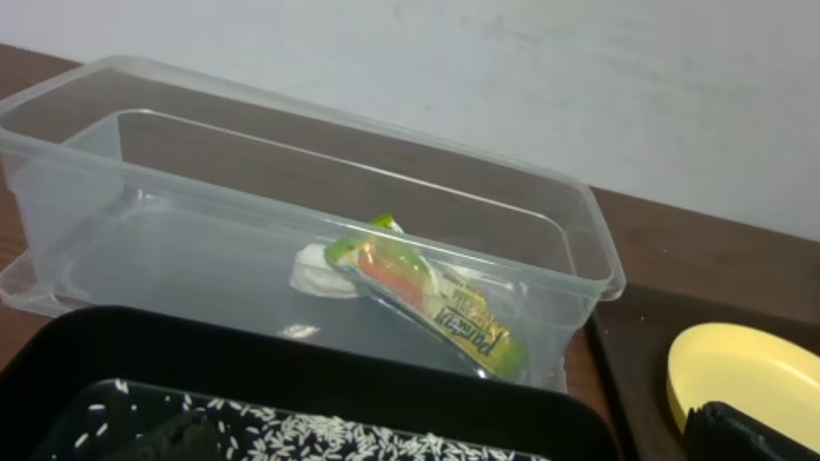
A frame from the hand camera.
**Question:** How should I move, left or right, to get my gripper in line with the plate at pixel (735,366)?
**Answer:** Right, judging by the image.

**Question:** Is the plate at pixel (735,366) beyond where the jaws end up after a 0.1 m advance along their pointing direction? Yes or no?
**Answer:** yes

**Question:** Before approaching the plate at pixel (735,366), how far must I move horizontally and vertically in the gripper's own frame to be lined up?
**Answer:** You'd move 0.216 m right and 0.189 m down.

